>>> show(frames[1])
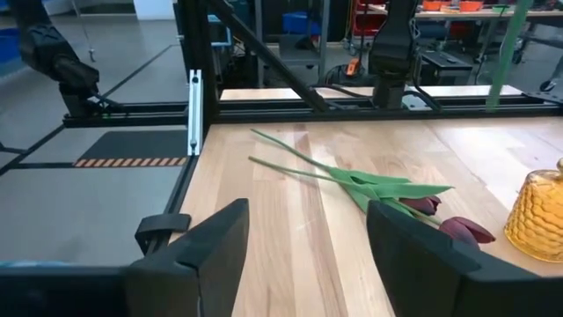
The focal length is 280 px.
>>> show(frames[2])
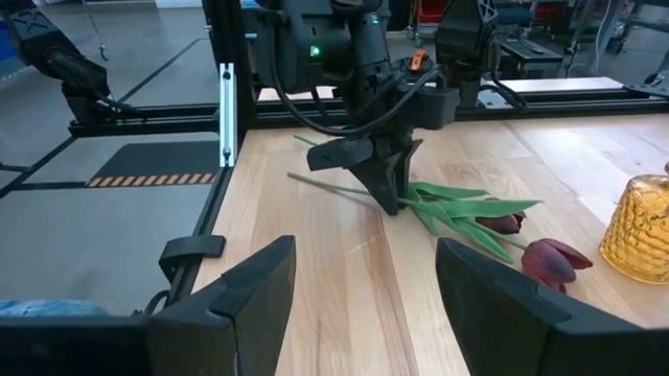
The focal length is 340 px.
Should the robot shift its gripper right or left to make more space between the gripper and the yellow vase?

Left

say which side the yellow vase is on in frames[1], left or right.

Right

